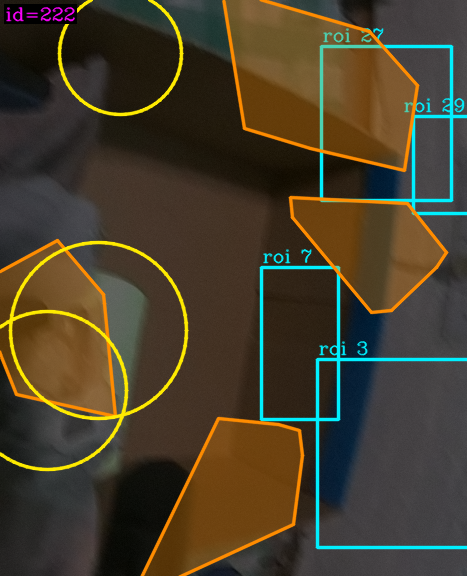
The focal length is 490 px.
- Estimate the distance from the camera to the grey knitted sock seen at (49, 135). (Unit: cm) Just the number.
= 16
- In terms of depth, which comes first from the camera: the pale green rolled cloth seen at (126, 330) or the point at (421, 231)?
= pale green rolled cloth seen at (126, 330)
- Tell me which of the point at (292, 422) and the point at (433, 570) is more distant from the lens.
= point at (433, 570)
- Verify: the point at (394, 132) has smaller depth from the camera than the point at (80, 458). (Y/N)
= N
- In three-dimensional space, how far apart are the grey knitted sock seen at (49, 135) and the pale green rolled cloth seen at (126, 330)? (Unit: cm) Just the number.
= 11
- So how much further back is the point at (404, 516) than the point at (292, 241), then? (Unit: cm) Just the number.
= 47
